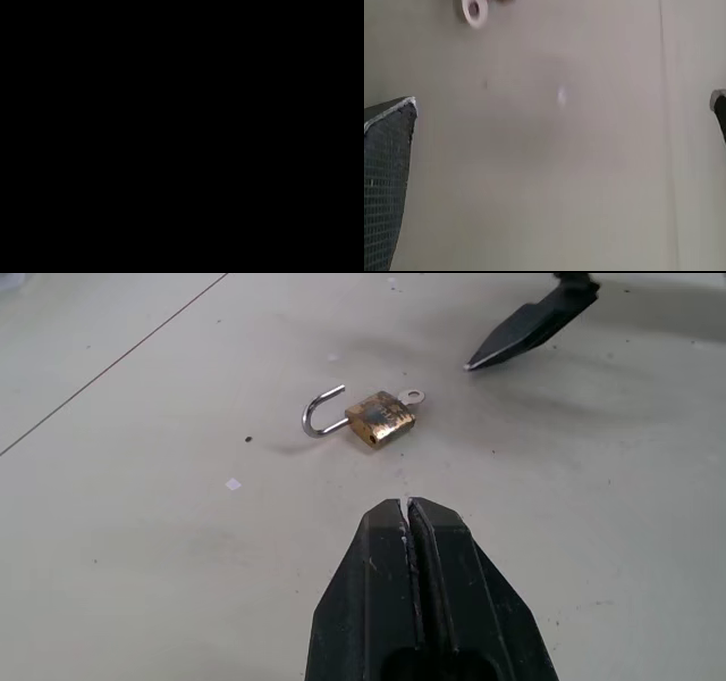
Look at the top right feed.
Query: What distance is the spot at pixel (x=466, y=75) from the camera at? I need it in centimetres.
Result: 12.6cm
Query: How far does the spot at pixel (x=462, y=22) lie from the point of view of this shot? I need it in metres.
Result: 0.127m
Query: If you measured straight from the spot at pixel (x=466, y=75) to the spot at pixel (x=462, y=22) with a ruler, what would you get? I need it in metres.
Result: 0.017m
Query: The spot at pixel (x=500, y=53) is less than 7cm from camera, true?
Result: no
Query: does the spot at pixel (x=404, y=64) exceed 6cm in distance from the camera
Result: yes
